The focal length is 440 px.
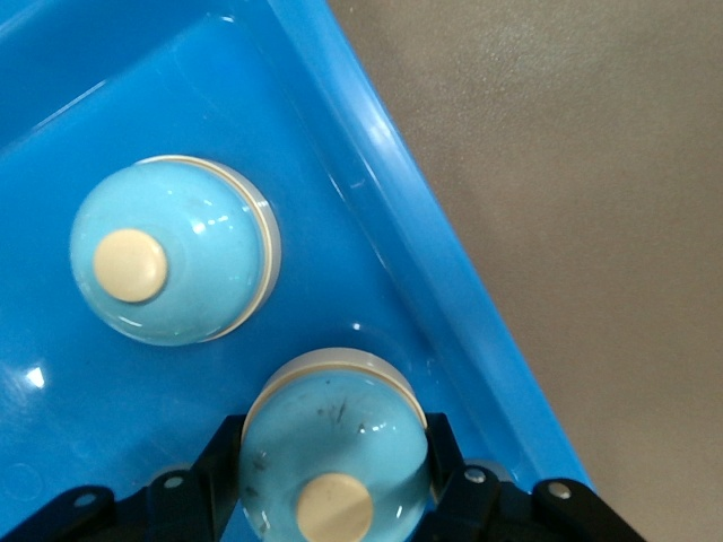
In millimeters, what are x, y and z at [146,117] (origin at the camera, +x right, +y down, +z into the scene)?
(-78, -55, 155)

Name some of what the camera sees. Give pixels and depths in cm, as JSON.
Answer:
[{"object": "tray", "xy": [373, 202], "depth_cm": 13.4}]

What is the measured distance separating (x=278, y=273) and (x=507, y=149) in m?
0.093

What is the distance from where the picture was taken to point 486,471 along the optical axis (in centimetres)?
11.3

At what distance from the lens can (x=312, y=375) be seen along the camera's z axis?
131 mm

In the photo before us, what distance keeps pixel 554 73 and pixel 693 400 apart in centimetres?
13.4

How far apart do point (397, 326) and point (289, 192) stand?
63 mm

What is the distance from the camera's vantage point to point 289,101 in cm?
15.1

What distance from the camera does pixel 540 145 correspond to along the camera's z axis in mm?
154

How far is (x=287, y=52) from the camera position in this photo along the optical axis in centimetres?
13.0

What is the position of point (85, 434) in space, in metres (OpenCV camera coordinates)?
(-0.112, 0.065, 0.174)

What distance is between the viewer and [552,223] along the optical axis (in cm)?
15.8

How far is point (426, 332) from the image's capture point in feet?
0.524

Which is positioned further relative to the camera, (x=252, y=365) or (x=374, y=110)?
(x=252, y=365)

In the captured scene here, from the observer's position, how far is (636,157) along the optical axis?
15.3cm

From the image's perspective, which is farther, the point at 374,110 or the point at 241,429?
the point at 241,429

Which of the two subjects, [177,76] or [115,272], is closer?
[115,272]

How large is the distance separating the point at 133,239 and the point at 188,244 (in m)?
0.014
